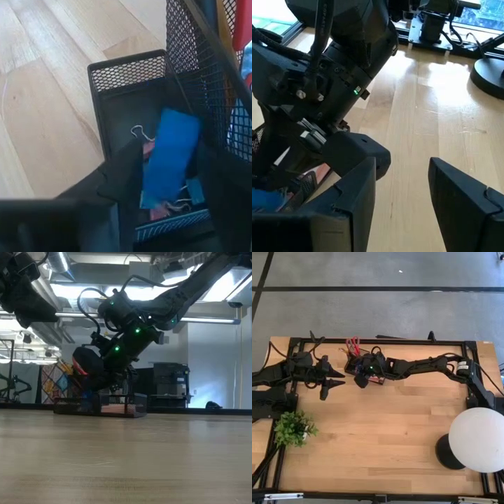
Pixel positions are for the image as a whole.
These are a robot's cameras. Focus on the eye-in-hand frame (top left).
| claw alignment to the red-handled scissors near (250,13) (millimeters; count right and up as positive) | [30, 58] |
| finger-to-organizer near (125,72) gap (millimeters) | 88 |
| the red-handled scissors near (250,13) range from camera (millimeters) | 97 |
